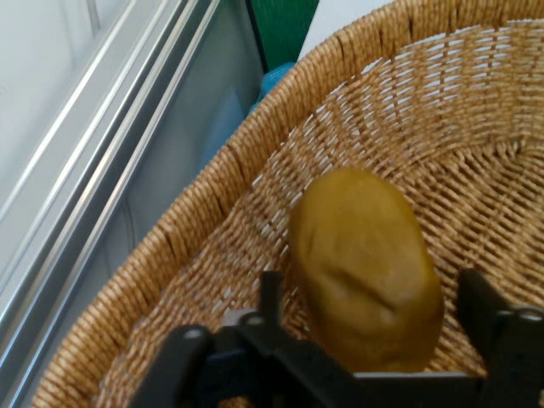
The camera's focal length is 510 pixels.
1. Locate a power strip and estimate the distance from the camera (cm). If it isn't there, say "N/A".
N/A
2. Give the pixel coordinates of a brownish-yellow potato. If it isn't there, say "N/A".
(x=365, y=269)
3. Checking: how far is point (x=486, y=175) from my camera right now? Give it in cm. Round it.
26
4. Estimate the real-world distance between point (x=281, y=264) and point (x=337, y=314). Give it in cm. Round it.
6
